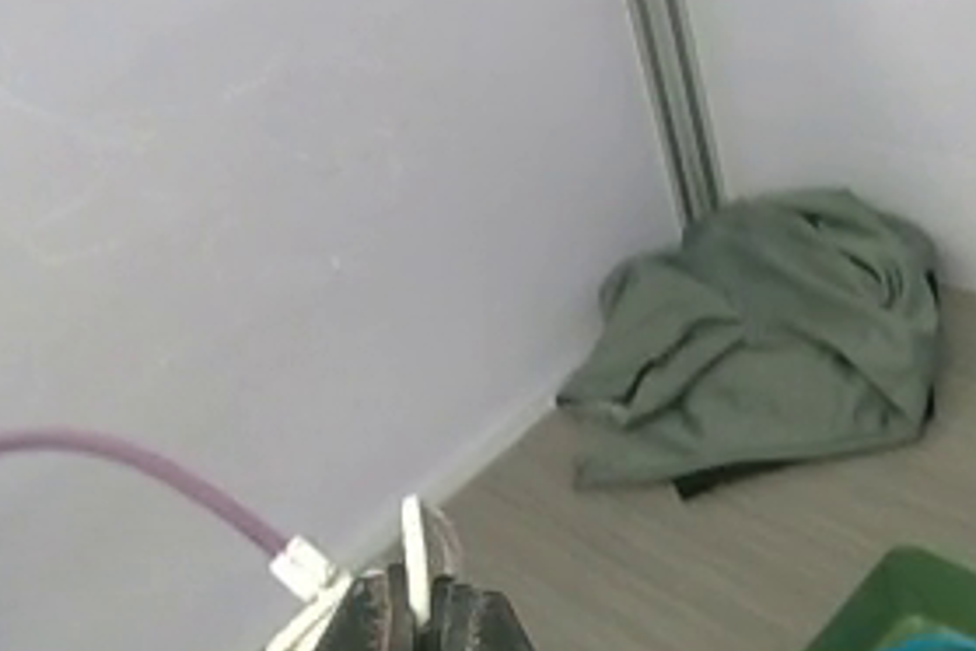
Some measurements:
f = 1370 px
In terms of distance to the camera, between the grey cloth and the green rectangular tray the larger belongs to the grey cloth.
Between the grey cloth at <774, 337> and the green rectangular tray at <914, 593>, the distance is 22 centimetres.
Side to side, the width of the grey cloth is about 23 centimetres.
